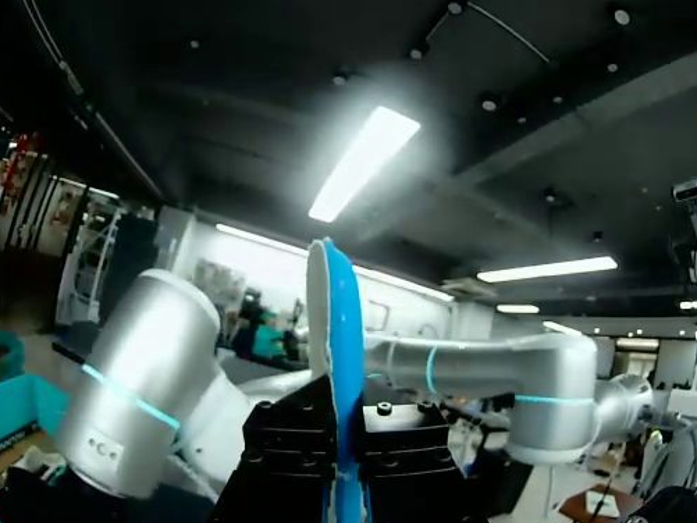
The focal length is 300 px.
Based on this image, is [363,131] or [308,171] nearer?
[363,131]

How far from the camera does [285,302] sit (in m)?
4.583

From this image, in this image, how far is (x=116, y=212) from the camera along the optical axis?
10.447ft

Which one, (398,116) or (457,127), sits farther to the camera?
(457,127)

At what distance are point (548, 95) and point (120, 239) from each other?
9.411 feet

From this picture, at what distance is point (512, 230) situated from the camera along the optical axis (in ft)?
10.384

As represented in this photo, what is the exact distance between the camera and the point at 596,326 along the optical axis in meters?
4.394

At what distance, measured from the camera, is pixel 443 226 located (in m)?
3.668

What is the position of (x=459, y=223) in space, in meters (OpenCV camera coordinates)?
(1.380, -0.481, 3.460)

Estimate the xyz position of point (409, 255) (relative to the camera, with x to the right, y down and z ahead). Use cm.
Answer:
(101.8, -10.7, 483.7)

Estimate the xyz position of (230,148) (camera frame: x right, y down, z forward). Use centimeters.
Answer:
(-142.3, -138.5, 318.0)

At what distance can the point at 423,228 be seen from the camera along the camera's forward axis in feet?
12.810

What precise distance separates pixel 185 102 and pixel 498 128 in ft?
9.883

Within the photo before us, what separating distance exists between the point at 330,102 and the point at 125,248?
1.934 m

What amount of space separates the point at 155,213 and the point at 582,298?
7.982m

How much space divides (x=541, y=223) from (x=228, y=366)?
3415 mm

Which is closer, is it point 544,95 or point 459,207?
point 544,95

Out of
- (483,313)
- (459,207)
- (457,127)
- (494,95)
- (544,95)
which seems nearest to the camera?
(544,95)

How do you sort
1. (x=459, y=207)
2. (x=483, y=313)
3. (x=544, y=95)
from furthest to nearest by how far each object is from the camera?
(x=483, y=313)
(x=459, y=207)
(x=544, y=95)

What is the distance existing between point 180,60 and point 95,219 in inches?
111.95

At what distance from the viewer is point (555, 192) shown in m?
2.355

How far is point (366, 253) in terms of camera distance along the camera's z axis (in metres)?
4.724

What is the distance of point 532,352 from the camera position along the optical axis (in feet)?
1.040
